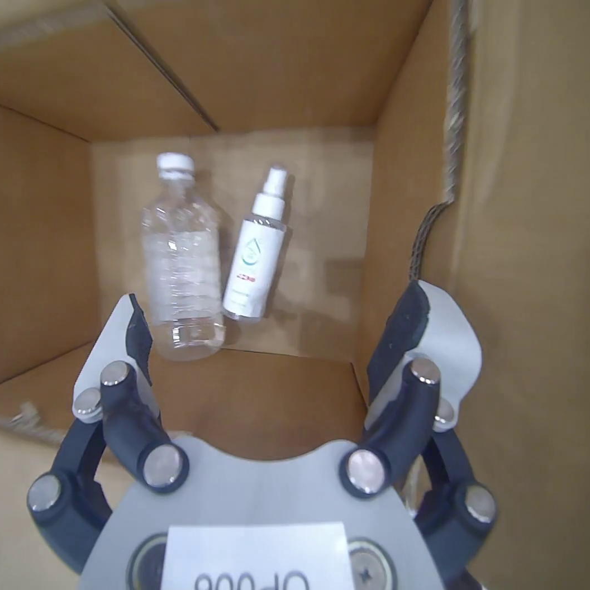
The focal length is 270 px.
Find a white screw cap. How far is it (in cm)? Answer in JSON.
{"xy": [175, 162], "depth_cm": 21.6}
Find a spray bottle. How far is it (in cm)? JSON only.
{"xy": [255, 252], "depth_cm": 21.5}
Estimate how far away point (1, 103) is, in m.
0.182
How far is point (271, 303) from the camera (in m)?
0.277
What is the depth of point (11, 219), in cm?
20.9
